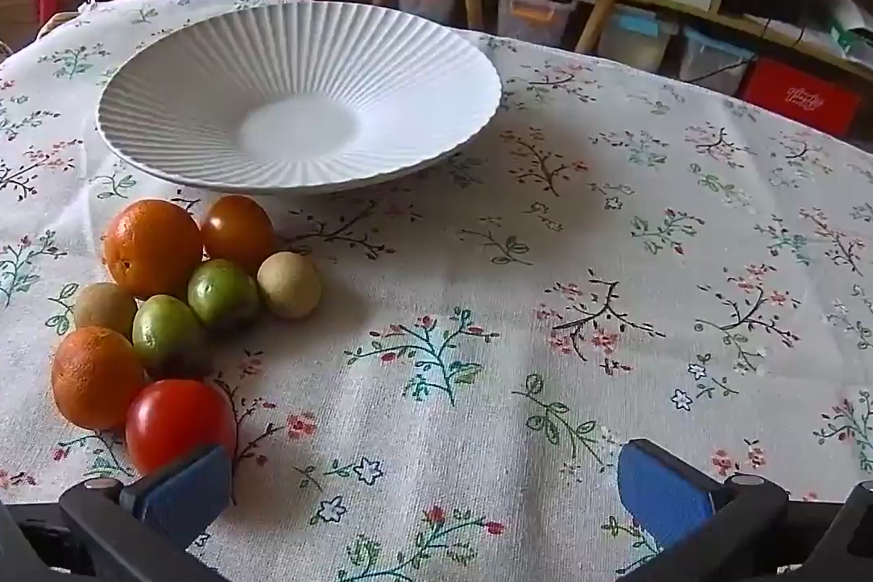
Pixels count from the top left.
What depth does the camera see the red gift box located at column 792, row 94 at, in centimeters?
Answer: 106.9 cm
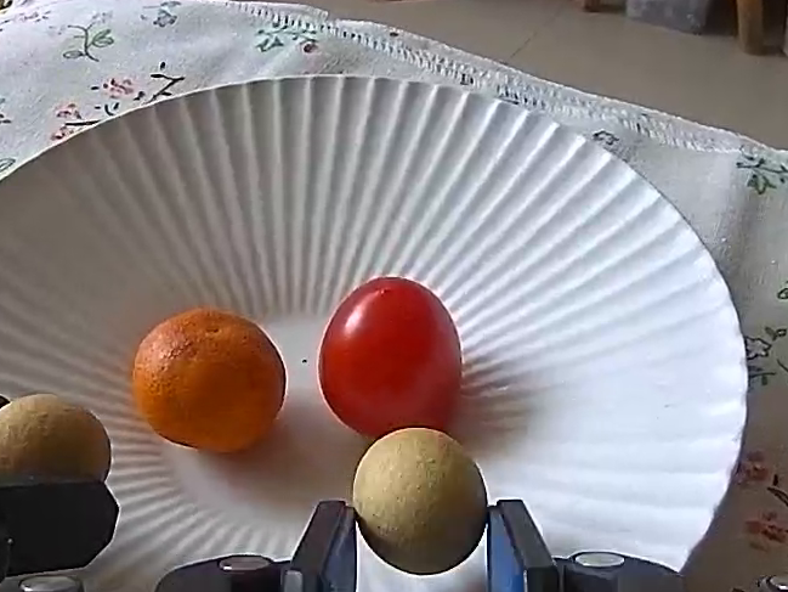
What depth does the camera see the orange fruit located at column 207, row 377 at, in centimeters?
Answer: 19.9 cm
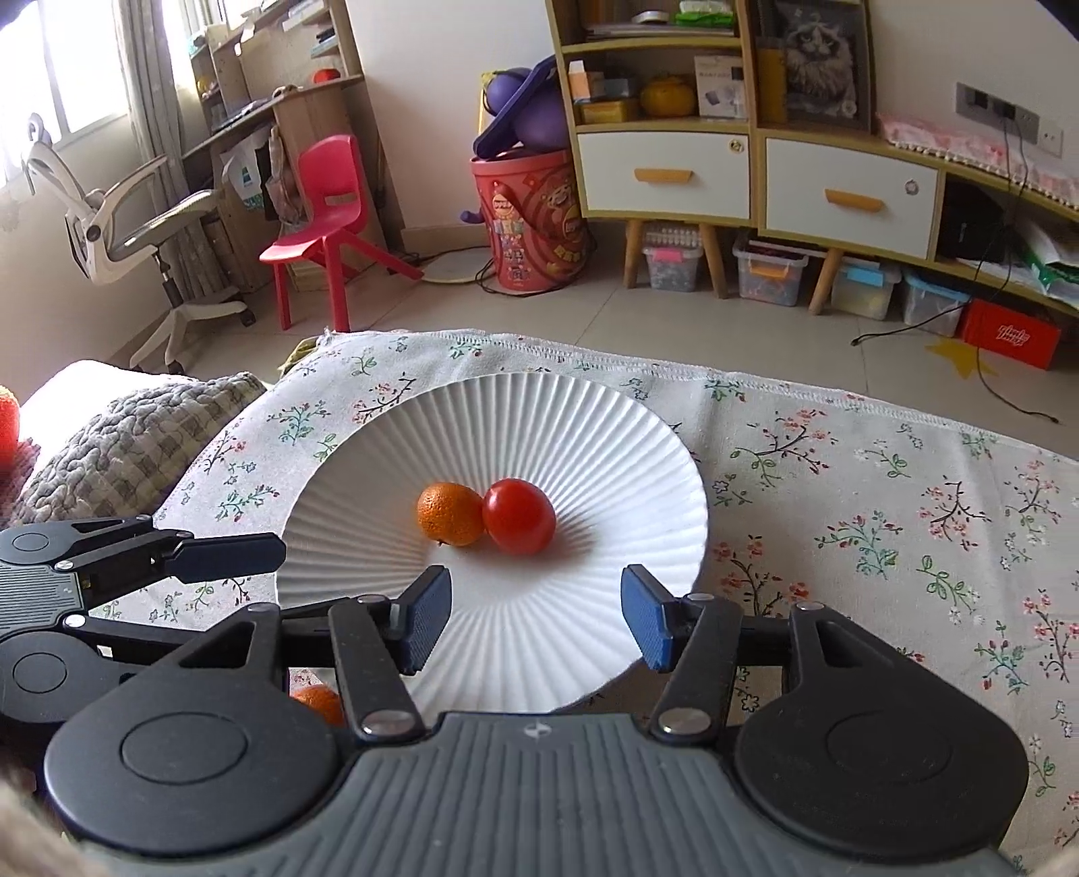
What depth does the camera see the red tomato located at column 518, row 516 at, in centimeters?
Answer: 23.1 cm
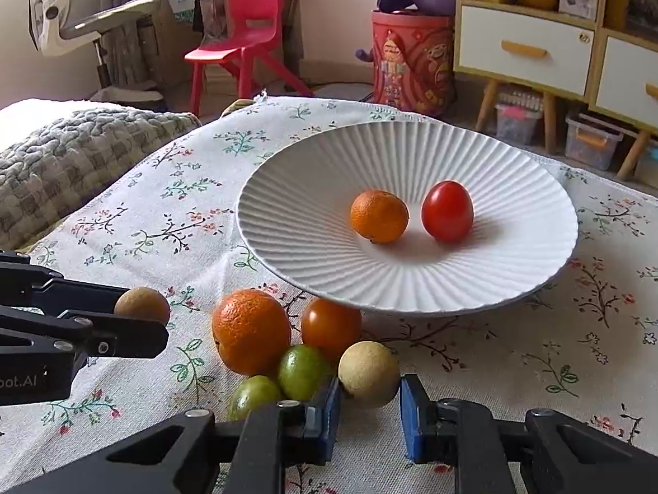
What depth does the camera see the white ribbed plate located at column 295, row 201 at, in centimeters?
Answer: 26.7 cm
